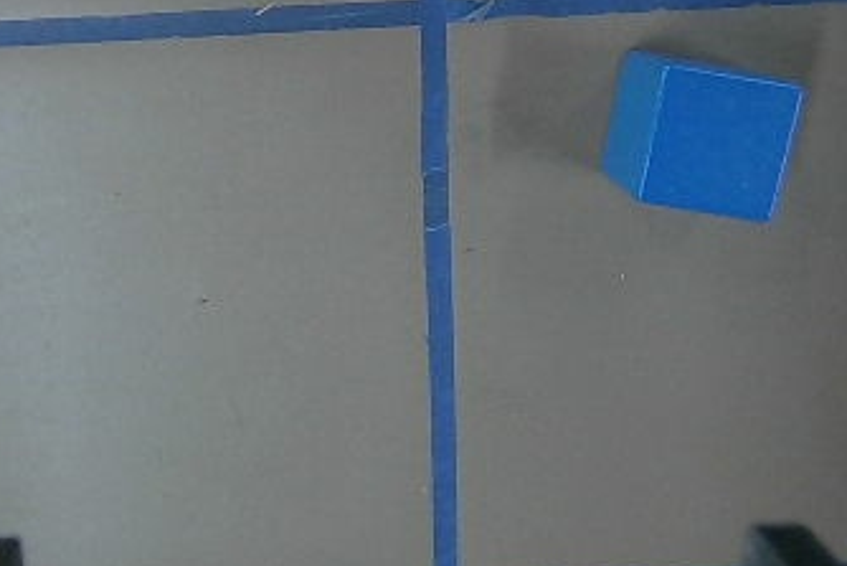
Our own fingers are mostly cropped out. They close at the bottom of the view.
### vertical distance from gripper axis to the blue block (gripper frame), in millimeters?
31 millimeters up.

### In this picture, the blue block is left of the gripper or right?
Right.

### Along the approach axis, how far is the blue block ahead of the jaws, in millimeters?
243 millimeters.

